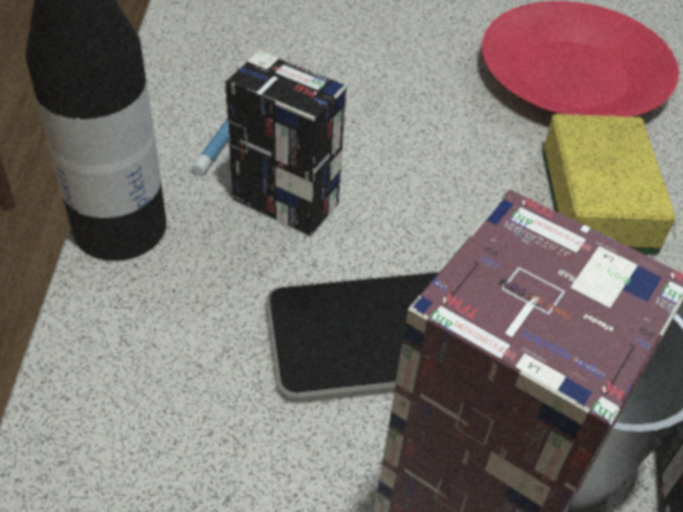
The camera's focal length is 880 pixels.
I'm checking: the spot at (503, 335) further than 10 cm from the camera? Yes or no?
Yes.
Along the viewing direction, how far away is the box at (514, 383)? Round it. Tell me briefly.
About 26 cm.
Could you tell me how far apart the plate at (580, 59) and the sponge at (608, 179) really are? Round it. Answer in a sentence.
The distance is about 17 cm.
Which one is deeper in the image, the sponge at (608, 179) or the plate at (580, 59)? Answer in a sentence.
The plate is farther.
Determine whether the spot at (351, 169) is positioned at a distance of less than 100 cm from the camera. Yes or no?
Yes.
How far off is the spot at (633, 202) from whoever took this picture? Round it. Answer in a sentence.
It's roughly 55 cm from the lens.
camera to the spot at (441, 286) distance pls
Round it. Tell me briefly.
About 28 cm from the camera.
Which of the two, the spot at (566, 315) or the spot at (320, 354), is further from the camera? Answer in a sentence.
It's the spot at (320, 354).
